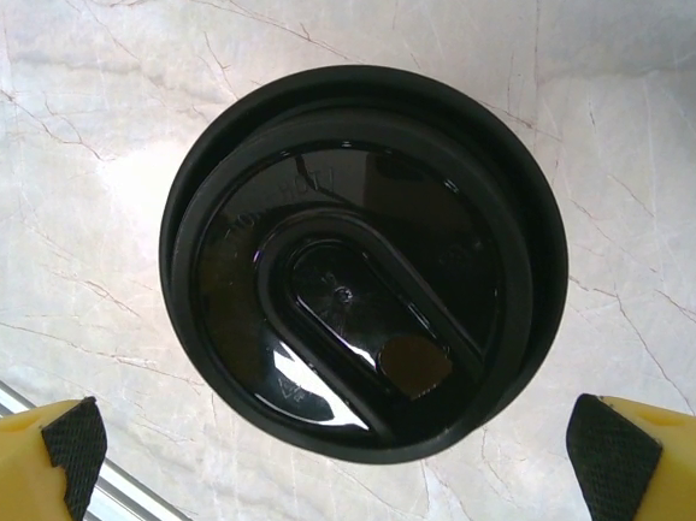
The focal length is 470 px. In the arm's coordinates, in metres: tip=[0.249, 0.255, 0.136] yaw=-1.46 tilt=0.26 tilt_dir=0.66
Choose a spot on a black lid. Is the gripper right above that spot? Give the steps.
Black lid: at (355, 290)
Where the gripper would land: (338, 409)
Error right in the image ≈ 0.003 m
Error up in the image ≈ 0.025 m
Image right, in the arm's axes = (cos(yaw), sin(yaw)) = (cos(-1.46), sin(-1.46)) = (0.111, -0.994)
Image up, in the arm's axes = (-sin(yaw), cos(yaw)) = (0.994, 0.111)
Move = error right * image right + error up * image up = 0.003 * (0.111, -0.994) + 0.025 * (0.994, 0.111) = (0.025, 0.000) m
Target = tip + move = (0.249, 0.255) + (0.025, 0.000) = (0.274, 0.255) m
Distance to move = sqrt(0.025^2 + 0.000^2) = 0.025 m
Lined up (within 0.02 m)? 0.025 >= 0.02, so no
